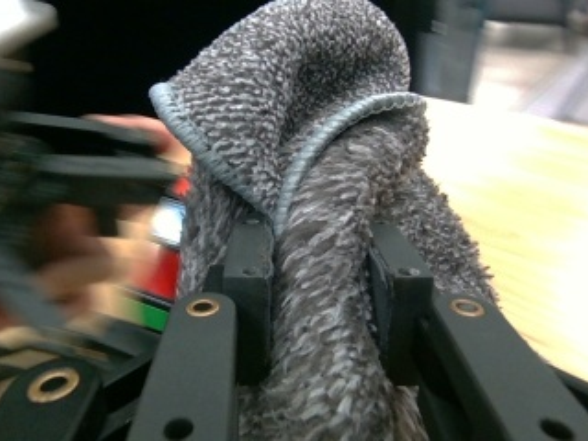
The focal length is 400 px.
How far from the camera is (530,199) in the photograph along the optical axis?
1.193ft

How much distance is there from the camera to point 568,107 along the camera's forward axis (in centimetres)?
180.7

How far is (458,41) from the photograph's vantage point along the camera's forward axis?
5.358 ft

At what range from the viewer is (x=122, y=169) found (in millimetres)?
155

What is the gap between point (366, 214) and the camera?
0.091m

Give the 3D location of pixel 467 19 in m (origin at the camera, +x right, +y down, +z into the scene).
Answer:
(0.680, -0.790, 1.585)

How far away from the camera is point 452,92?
70.00 inches

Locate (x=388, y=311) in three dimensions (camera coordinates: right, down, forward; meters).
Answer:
(0.018, 0.017, 0.077)

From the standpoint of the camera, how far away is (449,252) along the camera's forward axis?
12.3cm

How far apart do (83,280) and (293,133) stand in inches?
5.47

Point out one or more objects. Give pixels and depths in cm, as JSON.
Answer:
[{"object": "bunched grey cloth", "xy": [307, 155], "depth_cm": 9.6}]

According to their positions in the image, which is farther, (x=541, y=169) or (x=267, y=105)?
(x=541, y=169)

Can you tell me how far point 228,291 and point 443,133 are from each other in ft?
1.532

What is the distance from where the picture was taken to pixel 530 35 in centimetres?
285.8

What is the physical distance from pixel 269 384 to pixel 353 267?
29 millimetres

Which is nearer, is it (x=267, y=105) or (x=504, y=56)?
(x=267, y=105)

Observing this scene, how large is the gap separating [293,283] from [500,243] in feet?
0.949

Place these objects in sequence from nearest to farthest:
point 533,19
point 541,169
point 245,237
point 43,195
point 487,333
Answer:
point 487,333 < point 245,237 < point 43,195 < point 541,169 < point 533,19
